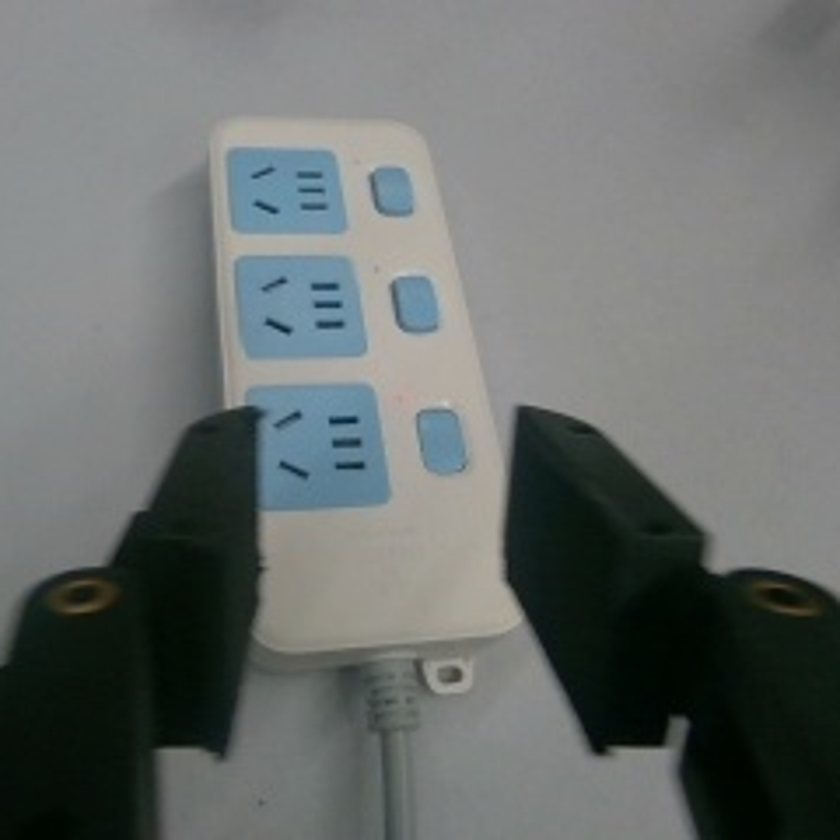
how wide the power strip is?
0.070 meters

